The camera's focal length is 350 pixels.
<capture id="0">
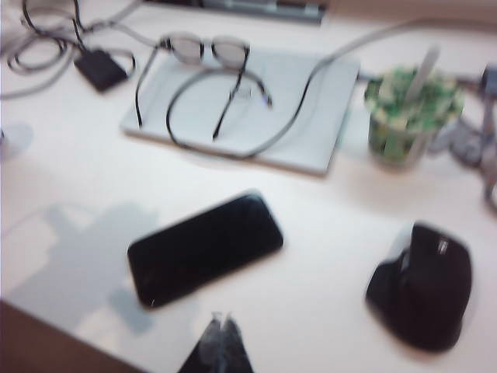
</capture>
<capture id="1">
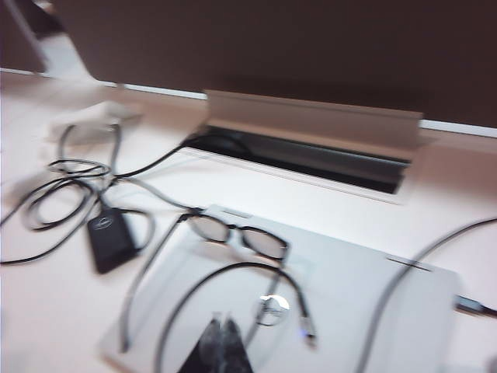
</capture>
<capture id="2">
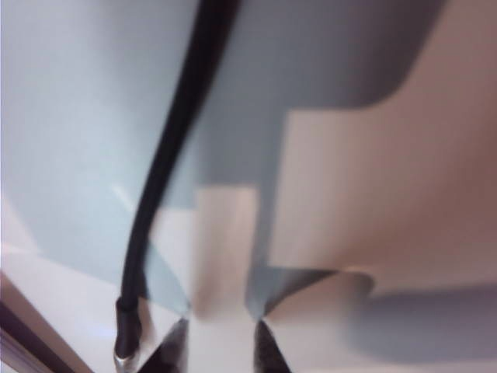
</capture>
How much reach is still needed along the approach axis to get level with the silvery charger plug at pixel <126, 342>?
7 mm

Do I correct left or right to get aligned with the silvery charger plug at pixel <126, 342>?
left

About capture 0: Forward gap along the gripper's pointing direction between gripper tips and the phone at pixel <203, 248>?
227 mm

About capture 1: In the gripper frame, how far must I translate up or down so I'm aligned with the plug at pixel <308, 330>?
204 mm down

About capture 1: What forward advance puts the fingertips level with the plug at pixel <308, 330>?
148 mm

